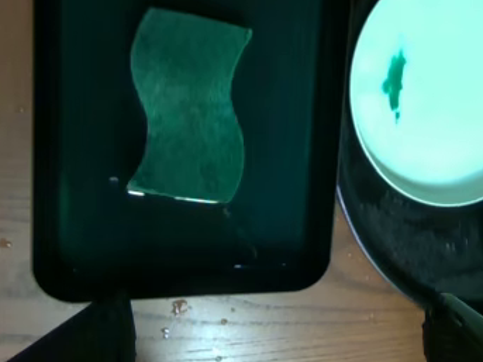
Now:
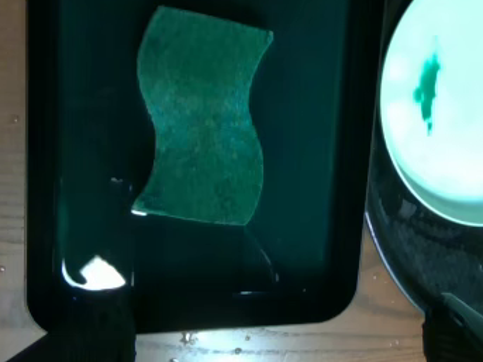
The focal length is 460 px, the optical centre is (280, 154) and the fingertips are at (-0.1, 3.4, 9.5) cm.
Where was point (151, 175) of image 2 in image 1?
[143, 157]
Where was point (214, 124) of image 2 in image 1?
[199, 112]
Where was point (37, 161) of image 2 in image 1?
[42, 145]
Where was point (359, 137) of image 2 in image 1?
[330, 124]
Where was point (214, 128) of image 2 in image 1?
[199, 116]
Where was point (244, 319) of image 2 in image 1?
[226, 287]
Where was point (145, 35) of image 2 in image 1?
[137, 33]
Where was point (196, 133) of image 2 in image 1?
[183, 119]
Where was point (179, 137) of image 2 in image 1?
[168, 123]
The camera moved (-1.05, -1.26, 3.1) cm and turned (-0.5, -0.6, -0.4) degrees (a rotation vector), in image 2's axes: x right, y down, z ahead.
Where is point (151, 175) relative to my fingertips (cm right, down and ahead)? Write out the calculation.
In image 1: (143, 157)
Lens distortion: small
Without the rotation = (143, 157) rotated by (0.5, 0.6, 0.4) degrees = (148, 152)
Parallax in y = 152 - 175 = -23 px
Pixels from centre = 152 - 154 = -2 px
Depth = (focal length × move down - pixels from centre × move ahead) / parallax = (460 × (-1.26) - (-2) × 3.1) / (-23) = (-579.6 - (-6.2)) / (-23) = -573.4 / (-23) = 24.9 cm
Right of the camera = (x - centre x) × depth / focal length = (151 - 280) × 24.9 / 460 = -7.0 cm
Down from the camera = (y - centre y) × depth / focal length = (175 - 154) × 24.9 / 460 = 1.1 cm
From the fingertips = (right, down, depth) - fingertips = (-7.0, 1.1, 24.9) - (-0.1, 3.4, 9.5) = (-6.9, -2.3, 15.4) cm
Is that point where the fingertips would close? no
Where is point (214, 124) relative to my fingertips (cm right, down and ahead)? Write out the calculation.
In image 1: (199, 112)
Lens distortion: small
Without the rotation = (199, 112) rotated by (0.5, 0.6, 0.4) degrees = (204, 107)
Parallax in y = 107 - 124 = -17 px
Pixels from centre = 107 - 154 = -47 px
Depth = (focal length × move down - pixels from centre × move ahead) / parallax = (460 × (-1.26) - (-47) × 3.1) / (-17) = (-579.6 - (-145.7)) / (-17) = -433.9 / (-17) = 25.5 cm
Right of the camera = (x - centre x) × depth / focal length = (214 - 280) × 25.5 / 460 = -3.7 cm
Down from the camera = (y - centre y) × depth / focal length = (124 - 154) × 25.5 / 460 = -1.7 cm
From the fingertips = (right, down, depth) - fingertips = (-3.7, -1.7, 25.5) - (-0.1, 3.4, 9.5) = (-3.6, -5.1, 16.0) cm
Is that point where the fingertips would close? no
